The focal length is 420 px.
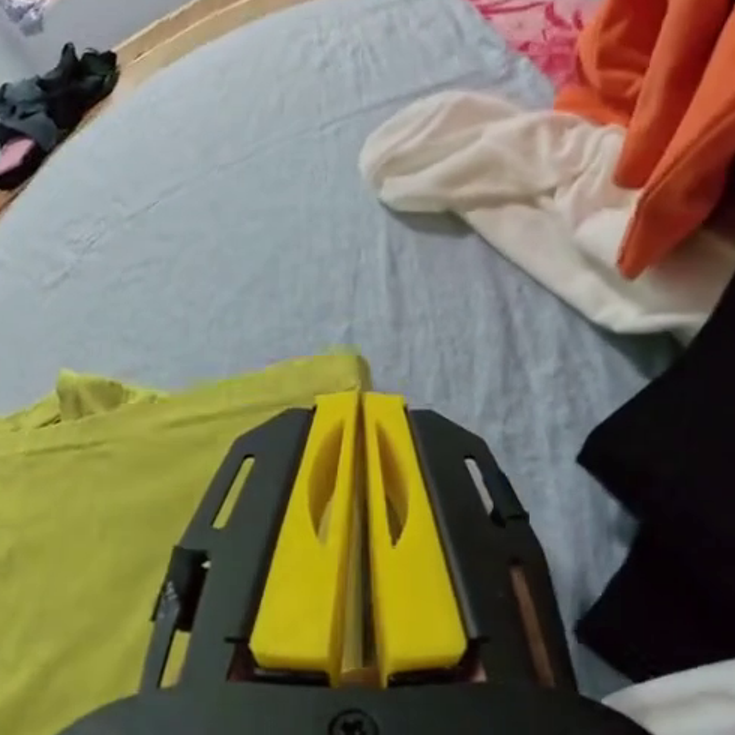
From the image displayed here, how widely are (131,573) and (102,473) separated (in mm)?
106

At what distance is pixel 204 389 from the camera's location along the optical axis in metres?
0.355

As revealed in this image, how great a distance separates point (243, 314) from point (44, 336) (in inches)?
14.18

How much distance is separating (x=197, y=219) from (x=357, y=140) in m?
0.217

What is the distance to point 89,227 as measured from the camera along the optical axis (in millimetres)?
580

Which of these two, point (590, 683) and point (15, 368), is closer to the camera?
point (590, 683)

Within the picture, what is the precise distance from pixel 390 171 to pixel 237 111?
1.220 ft

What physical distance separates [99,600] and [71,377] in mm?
243

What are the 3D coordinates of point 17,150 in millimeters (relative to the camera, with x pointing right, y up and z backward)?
(-2139, 1418, -1870)

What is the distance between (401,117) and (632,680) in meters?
0.506

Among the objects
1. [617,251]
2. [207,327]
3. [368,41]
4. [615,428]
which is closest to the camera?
[615,428]

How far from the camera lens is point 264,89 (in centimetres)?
59.3

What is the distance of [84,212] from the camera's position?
612mm

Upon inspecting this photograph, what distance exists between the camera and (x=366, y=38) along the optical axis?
588 mm

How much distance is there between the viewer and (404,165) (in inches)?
14.78

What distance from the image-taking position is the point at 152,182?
0.568m

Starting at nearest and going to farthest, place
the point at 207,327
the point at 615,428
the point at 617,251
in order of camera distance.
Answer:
the point at 615,428, the point at 617,251, the point at 207,327

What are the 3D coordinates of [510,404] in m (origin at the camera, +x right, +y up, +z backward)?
(0.105, -0.025, -0.295)

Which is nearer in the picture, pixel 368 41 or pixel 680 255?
pixel 680 255

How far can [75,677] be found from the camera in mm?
270

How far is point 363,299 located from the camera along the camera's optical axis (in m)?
0.363

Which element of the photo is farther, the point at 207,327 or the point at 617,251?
the point at 207,327

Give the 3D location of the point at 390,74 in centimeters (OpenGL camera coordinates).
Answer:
(3.5, 41.4, -51.7)
